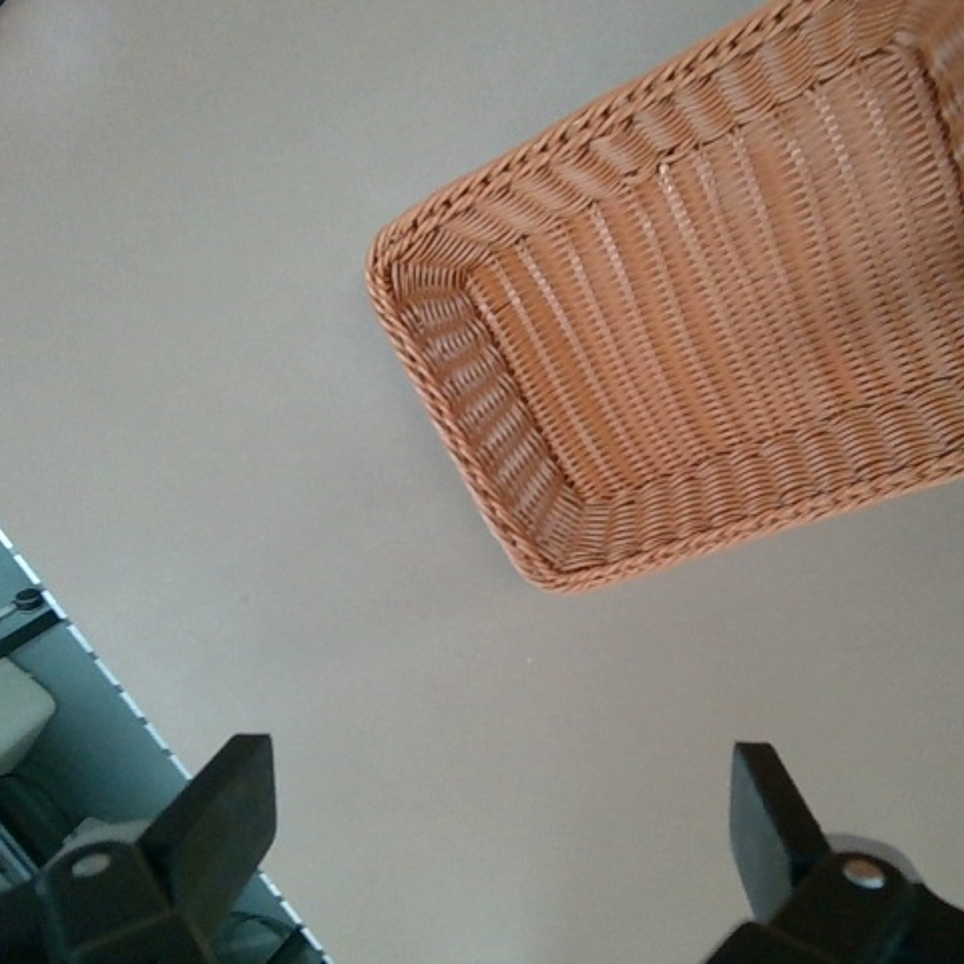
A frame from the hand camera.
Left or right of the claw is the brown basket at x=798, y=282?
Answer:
The answer is right.
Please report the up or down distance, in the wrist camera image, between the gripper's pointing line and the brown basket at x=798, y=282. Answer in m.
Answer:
0.155m up.
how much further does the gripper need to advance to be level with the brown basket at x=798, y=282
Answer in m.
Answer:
Estimated 0.289m.
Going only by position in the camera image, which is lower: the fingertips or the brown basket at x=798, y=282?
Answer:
The fingertips are lower in the camera image.
